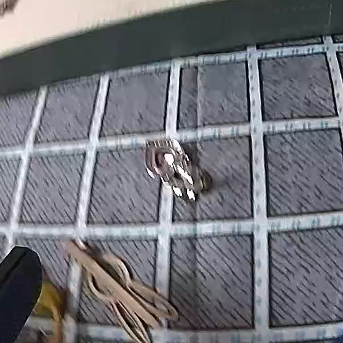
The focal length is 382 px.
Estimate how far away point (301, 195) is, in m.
0.15
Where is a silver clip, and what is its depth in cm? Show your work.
Position in the image: (177, 170)
Edge pixels: (163, 185), (193, 147)
Size in pixels = √((193 - 163)² + (185 - 147)²) = 48 px
Actual size ≈ 2.1 cm
Distance = focal length · actual size / size in pixels = 382 · 2.1 / 48 = 16.7 cm
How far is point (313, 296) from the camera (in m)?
0.13
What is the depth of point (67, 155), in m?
0.18
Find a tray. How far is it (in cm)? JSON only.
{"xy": [143, 36], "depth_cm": 17.7}
